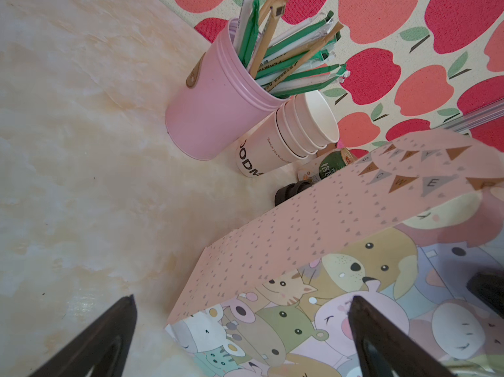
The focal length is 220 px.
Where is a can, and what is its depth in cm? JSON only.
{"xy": [328, 163], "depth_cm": 47.1}
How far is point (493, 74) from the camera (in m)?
0.600
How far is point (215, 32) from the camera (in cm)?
50.1
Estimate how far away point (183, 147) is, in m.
0.327
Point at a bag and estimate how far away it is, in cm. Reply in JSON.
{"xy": [424, 215], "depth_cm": 11.4}
